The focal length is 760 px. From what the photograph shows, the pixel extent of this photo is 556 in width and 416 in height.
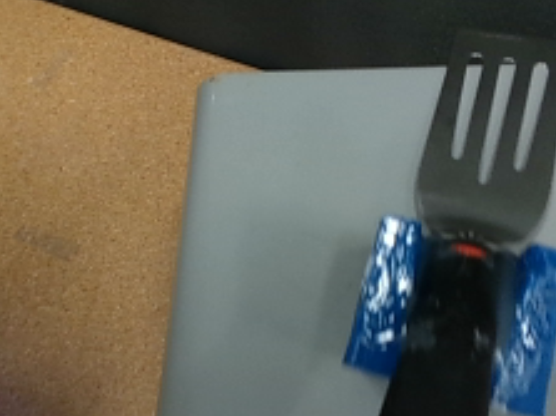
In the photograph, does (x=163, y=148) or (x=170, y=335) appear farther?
(x=163, y=148)

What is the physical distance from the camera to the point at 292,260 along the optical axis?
0.824 ft

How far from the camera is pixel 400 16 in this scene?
50.6cm

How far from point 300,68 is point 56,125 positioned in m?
0.196

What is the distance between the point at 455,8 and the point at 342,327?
30.6cm

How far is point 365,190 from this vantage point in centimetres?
26.1

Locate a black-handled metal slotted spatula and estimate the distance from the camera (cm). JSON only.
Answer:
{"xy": [474, 198], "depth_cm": 25.0}

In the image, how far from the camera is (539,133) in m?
0.264

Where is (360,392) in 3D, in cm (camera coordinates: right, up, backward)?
(2.5, -5.5, -22.7)

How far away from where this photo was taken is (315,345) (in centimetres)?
23.6

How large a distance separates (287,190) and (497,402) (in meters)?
0.109

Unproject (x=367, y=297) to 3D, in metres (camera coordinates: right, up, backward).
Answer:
(0.023, -0.023, -0.195)

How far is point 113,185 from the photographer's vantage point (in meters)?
0.568

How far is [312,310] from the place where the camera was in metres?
0.241

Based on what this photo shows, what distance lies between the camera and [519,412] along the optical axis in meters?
0.183

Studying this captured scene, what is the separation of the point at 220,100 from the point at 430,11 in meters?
0.249

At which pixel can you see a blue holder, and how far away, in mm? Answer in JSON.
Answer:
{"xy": [534, 327], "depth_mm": 187}

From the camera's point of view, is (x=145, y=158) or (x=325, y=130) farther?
(x=145, y=158)
